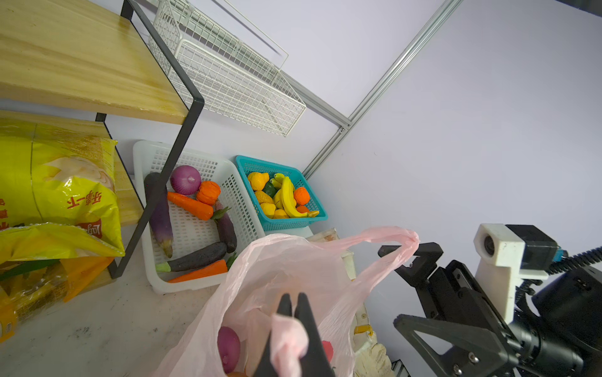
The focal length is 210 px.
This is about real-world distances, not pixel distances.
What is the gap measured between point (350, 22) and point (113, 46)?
54.2 cm

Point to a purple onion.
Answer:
(228, 347)

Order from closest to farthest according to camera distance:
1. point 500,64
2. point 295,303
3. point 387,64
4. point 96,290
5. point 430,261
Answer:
point 295,303, point 430,261, point 96,290, point 500,64, point 387,64

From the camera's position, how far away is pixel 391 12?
0.601m

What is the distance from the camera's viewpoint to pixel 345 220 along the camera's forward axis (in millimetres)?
878

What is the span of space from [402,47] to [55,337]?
105.0 cm

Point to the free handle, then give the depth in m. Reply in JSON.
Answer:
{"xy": [408, 236], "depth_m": 0.198}

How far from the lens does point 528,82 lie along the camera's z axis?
1.852 ft

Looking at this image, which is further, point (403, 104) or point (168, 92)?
point (403, 104)

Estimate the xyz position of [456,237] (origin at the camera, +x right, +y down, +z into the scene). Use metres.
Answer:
(0.490, 0.148, 0.643)

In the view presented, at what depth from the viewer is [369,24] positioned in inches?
23.25

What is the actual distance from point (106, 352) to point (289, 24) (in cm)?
66.5

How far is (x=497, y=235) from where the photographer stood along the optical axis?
7.78 inches

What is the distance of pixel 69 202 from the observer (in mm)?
214

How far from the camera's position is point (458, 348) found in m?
0.196

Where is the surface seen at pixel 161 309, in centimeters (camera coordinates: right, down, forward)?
(-25.3, 21.8, 40.0)

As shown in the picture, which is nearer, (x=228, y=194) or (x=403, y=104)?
(x=228, y=194)

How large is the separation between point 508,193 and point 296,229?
65.0cm

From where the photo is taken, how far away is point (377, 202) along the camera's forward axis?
79.9 centimetres
